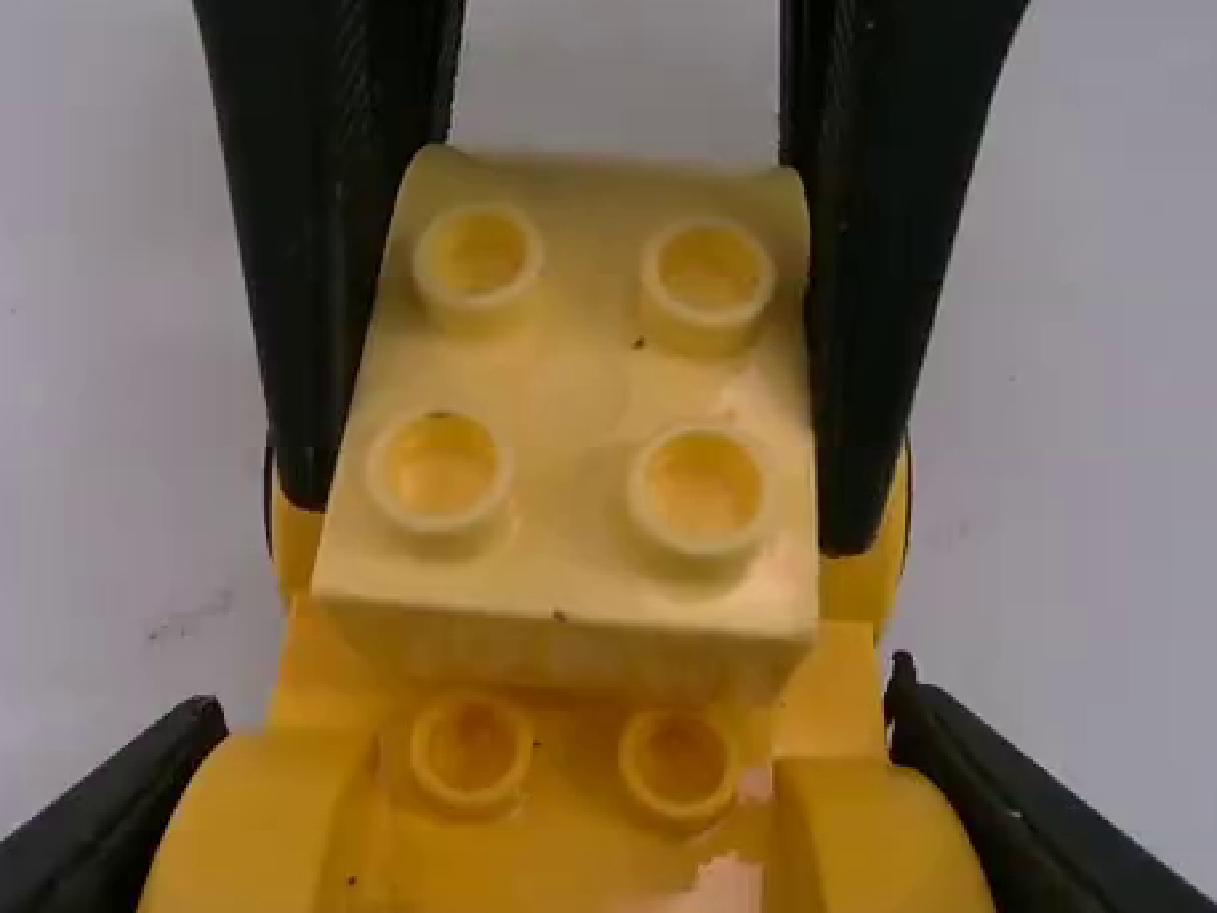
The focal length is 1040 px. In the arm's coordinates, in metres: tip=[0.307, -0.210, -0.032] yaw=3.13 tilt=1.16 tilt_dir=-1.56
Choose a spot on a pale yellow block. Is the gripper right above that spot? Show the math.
Pale yellow block: at (589, 379)
Spot straight below the gripper: (560, 749)
Gap right in the image ≈ 0.004 m
Gap up in the image ≈ 0.015 m
Image right, in the arm's axes = (cos(yaw), sin(yaw)) = (cos(3.13), sin(3.13)) = (-1.000, 0.012)
Image up, in the arm's axes = (-sin(yaw), cos(yaw)) = (-0.012, -1.000)
Move = gap right · image right + gap up · image up = 0.004 · (-1.000, 0.012) + 0.015 · (-0.012, -1.000) = (-0.004, -0.015) m
Target = tip + move = (0.307, -0.210) + (-0.004, -0.015) = (0.303, -0.225) m
Length of the move = √((-0.004)² + (-0.015)²) = 0.016 m
Lined up (within 0.02 m)? 0.016 < 0.02, so yes
